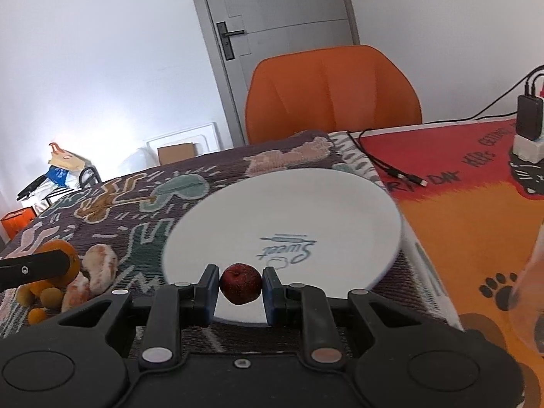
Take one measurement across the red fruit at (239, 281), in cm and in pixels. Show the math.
True span ≈ 1.8 cm
Endpoints: (226, 268), (256, 298)
Apparent span = √((256 - 226)² + (298 - 268)²) = 42 px
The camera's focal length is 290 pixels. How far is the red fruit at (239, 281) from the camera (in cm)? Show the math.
Distance = focal length · true span / apparent span = 290 · 1.8 / 42 = 12.4 cm
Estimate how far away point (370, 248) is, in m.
0.21
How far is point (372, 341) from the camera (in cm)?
6.1
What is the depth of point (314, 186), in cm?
30.3
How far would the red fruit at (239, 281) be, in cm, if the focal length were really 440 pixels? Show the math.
Distance = focal length · true span / apparent span = 440 · 1.8 / 42 = 18.9 cm
